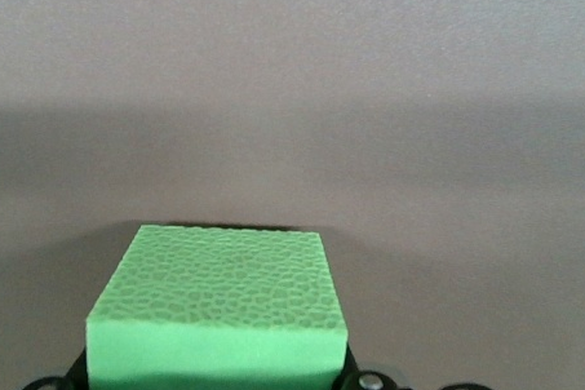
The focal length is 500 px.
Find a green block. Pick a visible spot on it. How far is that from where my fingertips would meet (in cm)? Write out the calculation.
Where the fingertips would meet: at (222, 332), depth ≈ 16.4 cm
Green block: at (216, 329), depth ≈ 10.7 cm
Forward = object depth − fingertip depth = 10.7 − 16.4 = -5.7 cm
Right of the fingertips ≈ 0.3 cm
Down from the fingertips ≈ -2.1 cm
Distance = √(forward² + right² + down²) = √((-5.7)² + 0.3² + (-2.1)²) = 6.1 cm
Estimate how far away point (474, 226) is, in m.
0.18
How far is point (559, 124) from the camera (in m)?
0.17
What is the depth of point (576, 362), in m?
0.20
